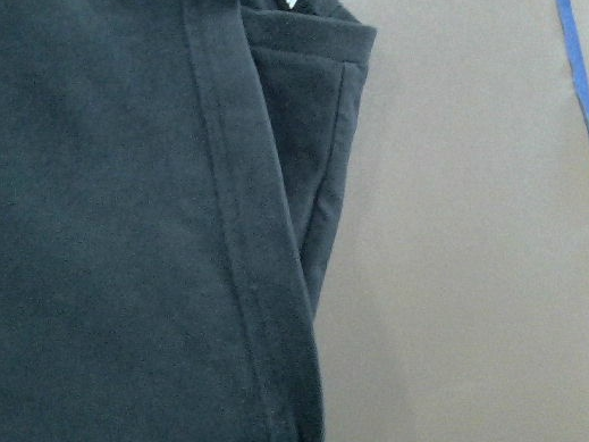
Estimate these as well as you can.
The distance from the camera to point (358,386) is 19.5 cm.
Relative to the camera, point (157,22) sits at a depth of 18.1 cm.
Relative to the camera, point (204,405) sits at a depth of 16.1 cm.
